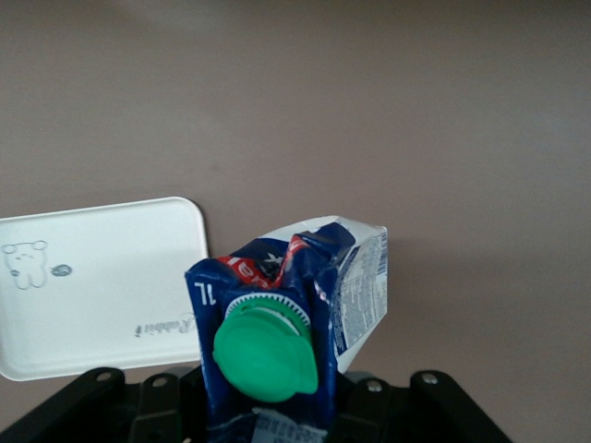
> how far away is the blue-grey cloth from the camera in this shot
There isn't a blue-grey cloth in this view.
> Give the pixel coordinates of the green cap.
<266, 353>
> camera to point <261, 346> distance pls
10.8 cm.
